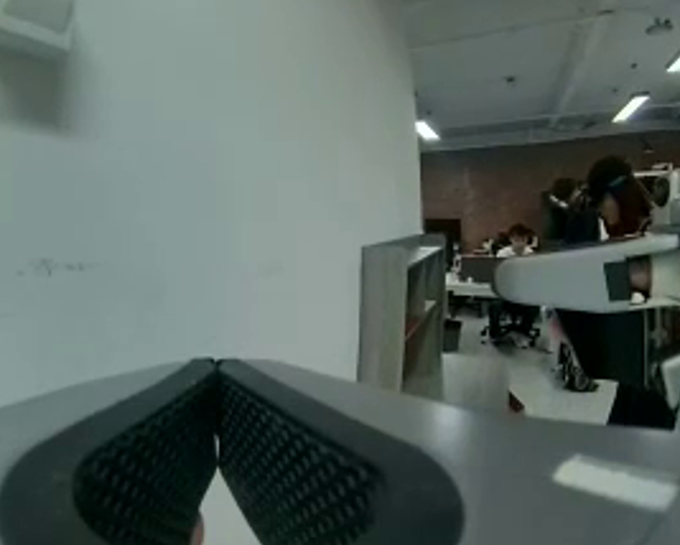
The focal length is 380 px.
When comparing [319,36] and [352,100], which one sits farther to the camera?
[352,100]

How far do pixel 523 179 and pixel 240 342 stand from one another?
614.6 centimetres

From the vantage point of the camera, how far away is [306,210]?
877 mm

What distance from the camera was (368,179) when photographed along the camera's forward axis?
128.8 cm

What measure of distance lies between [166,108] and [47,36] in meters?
0.214

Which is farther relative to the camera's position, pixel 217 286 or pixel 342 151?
pixel 342 151

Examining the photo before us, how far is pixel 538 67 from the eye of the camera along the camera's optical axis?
3.983 metres

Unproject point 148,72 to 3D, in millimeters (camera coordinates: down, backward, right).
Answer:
(-262, -415, -244)

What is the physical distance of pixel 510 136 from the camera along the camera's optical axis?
18.785 feet

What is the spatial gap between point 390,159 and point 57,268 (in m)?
1.416

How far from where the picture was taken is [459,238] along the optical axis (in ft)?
19.799

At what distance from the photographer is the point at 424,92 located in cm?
477.1

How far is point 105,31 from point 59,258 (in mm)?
285

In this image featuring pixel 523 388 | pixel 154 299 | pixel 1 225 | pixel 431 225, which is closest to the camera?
pixel 1 225

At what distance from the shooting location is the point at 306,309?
90.4 cm

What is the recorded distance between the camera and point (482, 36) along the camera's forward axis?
10.522 feet

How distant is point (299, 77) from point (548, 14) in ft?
10.534

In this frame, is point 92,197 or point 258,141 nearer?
point 92,197

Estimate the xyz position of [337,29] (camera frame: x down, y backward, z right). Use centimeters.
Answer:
(-72.9, -103.7, 2.9)

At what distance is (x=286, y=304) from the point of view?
81.5cm

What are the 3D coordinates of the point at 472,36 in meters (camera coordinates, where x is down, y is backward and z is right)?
(-2.067, -3.206, 1.348)

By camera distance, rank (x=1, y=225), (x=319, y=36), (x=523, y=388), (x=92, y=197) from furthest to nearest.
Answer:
(x=523, y=388)
(x=319, y=36)
(x=92, y=197)
(x=1, y=225)

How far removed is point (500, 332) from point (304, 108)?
411.4 centimetres
